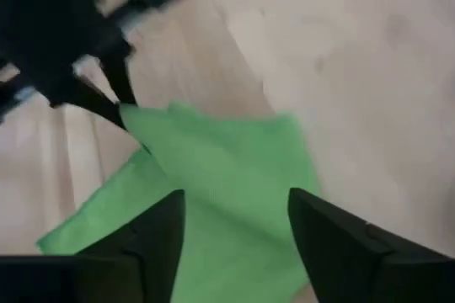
Is the gap between the fingertips and the green cloth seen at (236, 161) smaller than 12 in?
yep
